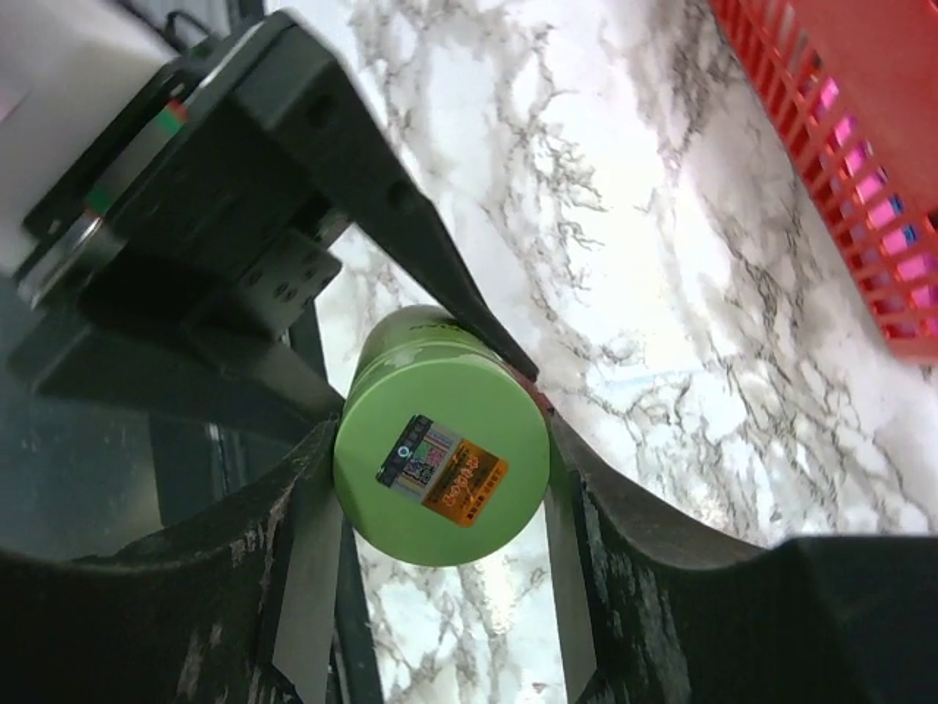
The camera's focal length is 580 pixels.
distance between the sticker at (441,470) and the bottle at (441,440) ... 0.3 inches
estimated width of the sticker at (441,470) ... 1.0 inches
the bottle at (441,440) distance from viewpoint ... 5.0 inches
